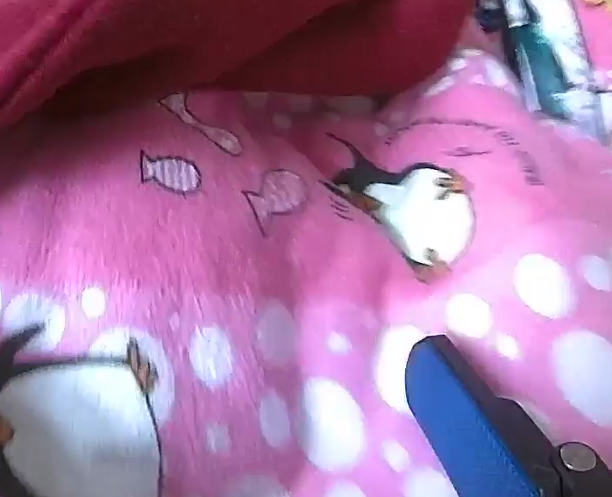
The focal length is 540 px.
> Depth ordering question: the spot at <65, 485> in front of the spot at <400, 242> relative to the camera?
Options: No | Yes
Yes
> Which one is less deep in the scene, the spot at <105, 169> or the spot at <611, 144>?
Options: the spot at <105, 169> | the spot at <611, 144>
the spot at <105, 169>
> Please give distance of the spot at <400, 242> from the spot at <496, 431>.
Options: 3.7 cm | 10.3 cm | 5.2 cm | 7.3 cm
7.3 cm
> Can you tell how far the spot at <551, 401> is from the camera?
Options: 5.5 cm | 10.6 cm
10.6 cm
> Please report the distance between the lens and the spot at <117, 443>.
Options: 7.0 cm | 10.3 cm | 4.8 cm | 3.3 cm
10.3 cm
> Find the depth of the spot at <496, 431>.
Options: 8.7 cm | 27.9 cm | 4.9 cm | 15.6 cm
8.7 cm
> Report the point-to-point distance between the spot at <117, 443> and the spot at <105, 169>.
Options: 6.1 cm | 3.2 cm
6.1 cm
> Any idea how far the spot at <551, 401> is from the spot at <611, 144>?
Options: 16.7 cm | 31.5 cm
31.5 cm
